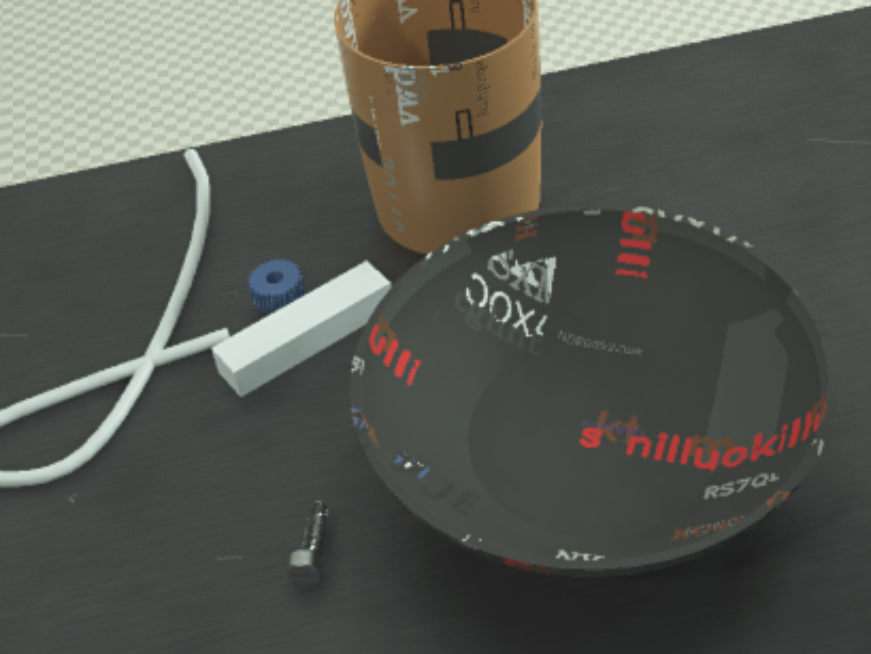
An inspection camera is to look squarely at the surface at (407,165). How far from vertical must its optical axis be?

87 deg

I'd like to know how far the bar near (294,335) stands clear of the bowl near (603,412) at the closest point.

36 millimeters

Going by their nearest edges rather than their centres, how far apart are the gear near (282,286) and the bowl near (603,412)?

65 millimeters

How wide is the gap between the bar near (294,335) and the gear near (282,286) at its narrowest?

9 millimeters

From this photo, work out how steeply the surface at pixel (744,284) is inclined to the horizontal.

55 deg

